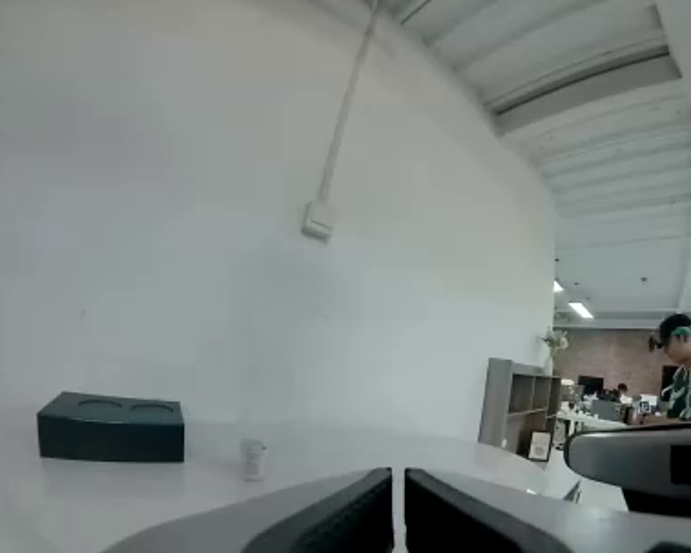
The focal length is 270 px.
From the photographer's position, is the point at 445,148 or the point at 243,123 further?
the point at 445,148

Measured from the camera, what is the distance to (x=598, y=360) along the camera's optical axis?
3701 mm

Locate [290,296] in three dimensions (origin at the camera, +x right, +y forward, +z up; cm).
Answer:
(-14.6, 74.2, -5.1)

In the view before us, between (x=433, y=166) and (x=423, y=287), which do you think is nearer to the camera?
(x=423, y=287)

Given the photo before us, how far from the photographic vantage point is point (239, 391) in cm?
63.1

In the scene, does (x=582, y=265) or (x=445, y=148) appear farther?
(x=582, y=265)

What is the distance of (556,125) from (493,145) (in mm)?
417

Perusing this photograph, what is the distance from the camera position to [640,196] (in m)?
1.58

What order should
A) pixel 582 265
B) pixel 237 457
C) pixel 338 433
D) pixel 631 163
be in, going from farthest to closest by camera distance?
pixel 582 265 → pixel 631 163 → pixel 338 433 → pixel 237 457

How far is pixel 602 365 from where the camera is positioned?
3.63m

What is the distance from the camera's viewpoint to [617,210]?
73.94 inches

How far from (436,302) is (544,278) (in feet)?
4.11

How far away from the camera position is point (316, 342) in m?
0.76

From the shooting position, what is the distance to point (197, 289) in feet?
2.06

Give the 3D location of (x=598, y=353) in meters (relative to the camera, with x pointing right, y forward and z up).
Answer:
(4.791, 3.742, -1.255)

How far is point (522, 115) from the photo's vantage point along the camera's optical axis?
56.02 inches

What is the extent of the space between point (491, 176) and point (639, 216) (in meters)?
1.97

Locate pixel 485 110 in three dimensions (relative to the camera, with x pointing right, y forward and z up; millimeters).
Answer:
(804, 1494, 1066)

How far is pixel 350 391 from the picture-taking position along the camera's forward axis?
30.87 inches

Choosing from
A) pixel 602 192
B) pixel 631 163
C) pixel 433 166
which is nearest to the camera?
pixel 433 166

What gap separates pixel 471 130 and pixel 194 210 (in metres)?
1.39

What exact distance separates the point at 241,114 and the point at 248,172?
180 millimetres

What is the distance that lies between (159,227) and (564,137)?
2295 millimetres
